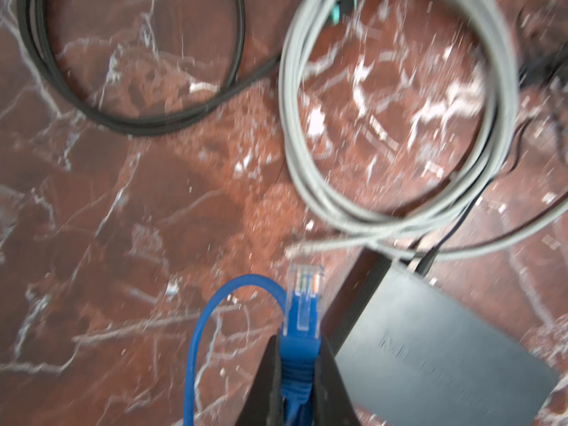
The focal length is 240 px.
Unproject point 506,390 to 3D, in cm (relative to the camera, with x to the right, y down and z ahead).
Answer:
(17.3, 12.8, 17.3)

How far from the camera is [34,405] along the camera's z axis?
216mm

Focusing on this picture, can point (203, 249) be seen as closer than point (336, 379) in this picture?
No

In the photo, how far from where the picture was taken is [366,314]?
6.86 inches

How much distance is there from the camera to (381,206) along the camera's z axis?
0.194 meters

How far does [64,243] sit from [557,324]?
42.2 cm

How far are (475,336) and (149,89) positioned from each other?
0.309 m

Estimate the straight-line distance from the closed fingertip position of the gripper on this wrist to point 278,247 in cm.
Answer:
10.8

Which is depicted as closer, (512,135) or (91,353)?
(512,135)

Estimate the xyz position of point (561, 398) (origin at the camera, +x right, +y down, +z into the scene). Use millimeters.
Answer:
(248, 155, 196)

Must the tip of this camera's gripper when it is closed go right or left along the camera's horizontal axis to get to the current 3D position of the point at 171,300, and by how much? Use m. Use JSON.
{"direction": "left", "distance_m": 0.098}

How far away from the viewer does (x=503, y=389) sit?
17.3 centimetres

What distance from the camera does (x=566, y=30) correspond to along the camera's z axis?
0.179 metres

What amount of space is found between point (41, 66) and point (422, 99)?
29.4 centimetres

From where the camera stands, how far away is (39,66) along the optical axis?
0.192m

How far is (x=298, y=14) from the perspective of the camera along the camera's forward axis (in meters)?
0.164

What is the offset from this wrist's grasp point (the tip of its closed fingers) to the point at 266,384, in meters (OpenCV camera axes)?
(-0.011, -0.005, -0.025)

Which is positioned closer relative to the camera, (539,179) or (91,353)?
(539,179)

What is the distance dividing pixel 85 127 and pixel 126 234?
0.085 meters

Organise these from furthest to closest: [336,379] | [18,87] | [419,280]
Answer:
[18,87] > [419,280] > [336,379]

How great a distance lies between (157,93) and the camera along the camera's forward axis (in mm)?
197

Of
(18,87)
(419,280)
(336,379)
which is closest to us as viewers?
(336,379)

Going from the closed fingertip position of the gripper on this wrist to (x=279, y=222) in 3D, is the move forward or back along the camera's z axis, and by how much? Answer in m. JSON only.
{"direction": "forward", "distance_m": 0.104}

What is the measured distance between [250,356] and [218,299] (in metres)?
0.060

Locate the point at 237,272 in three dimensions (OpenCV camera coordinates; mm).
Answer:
(-37, 46, 202)

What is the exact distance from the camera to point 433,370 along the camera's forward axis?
17.5 cm

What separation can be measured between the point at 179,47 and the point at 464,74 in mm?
230
